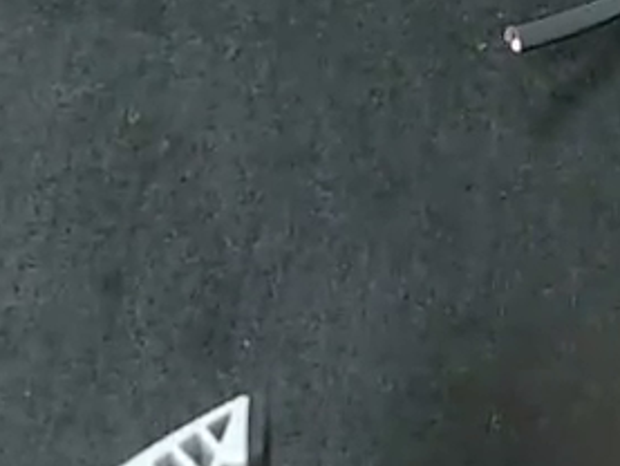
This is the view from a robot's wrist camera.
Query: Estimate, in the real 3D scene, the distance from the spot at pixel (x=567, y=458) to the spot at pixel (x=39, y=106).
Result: About 4.4 inches.
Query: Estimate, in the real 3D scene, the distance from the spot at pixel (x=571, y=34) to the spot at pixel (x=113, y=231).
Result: About 3.5 inches.
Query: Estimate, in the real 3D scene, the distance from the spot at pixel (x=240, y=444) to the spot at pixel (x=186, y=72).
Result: About 3.6 inches.
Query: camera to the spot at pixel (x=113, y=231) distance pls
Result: About 7.1 inches.
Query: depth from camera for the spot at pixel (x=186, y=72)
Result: About 7.4 inches.
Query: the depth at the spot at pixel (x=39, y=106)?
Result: About 7.4 inches.
